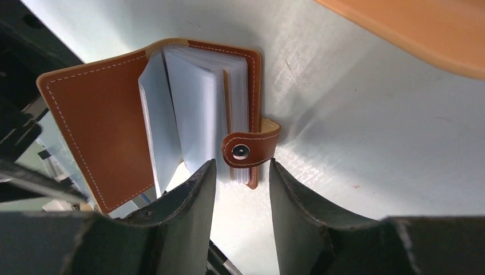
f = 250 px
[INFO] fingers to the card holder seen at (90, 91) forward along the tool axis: 2 centimeters
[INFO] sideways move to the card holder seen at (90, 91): 8 centimeters left
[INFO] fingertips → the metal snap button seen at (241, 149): 2 centimeters
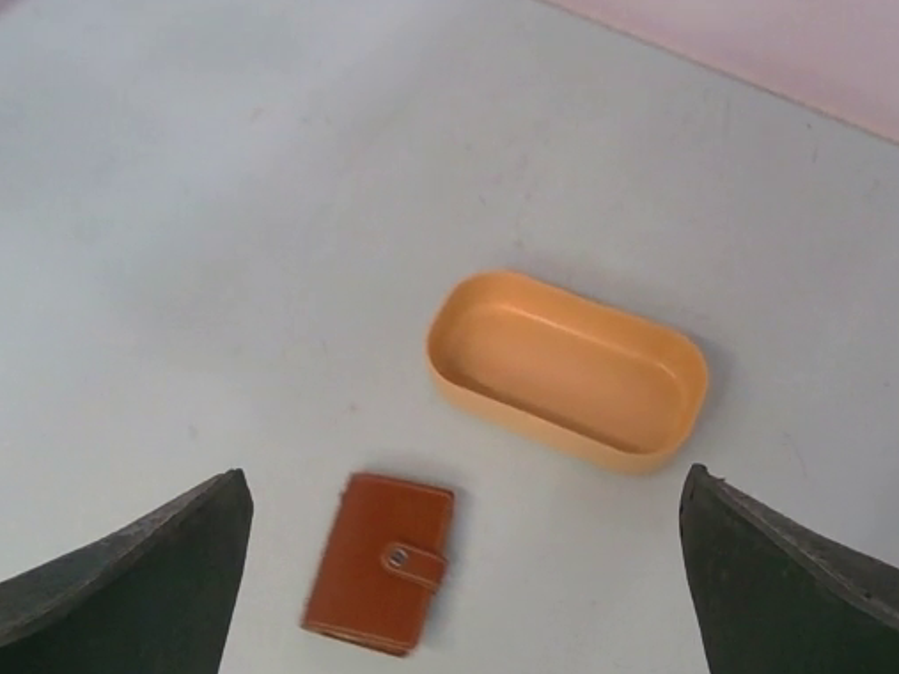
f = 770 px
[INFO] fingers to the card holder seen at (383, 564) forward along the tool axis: 14 centimeters
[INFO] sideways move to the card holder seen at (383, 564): 5 centimeters left
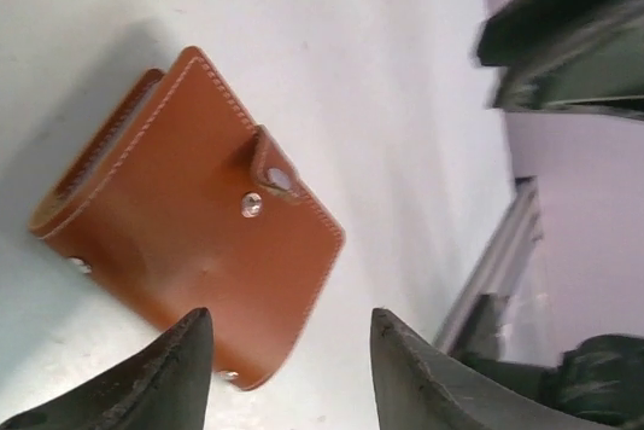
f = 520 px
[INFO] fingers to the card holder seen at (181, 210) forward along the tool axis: 3 centimeters
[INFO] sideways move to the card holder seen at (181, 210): 3 centimeters left
